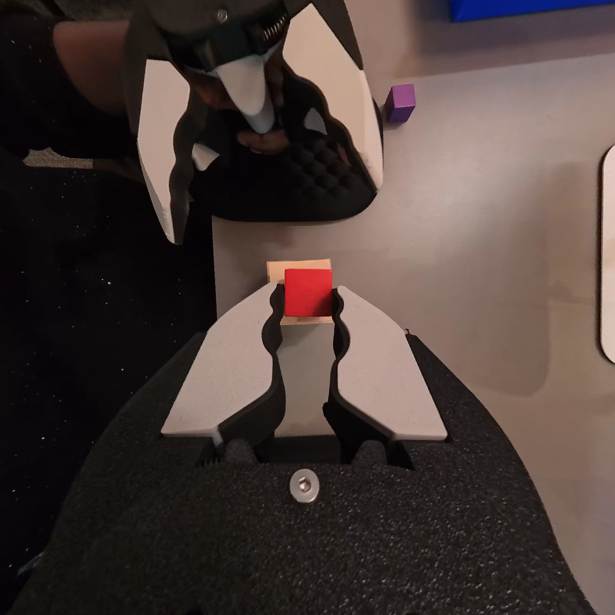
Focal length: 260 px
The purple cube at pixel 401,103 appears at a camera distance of 23.1 centimetres.
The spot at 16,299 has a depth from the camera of 19.1 centimetres.
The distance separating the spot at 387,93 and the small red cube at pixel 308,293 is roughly 24.5 centimetres.
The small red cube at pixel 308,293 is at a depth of 13.5 centimetres.
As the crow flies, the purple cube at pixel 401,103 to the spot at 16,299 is 34.9 centimetres.
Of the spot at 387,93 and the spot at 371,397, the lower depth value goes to the spot at 371,397.
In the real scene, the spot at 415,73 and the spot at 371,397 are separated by 32.3 centimetres, point to point.
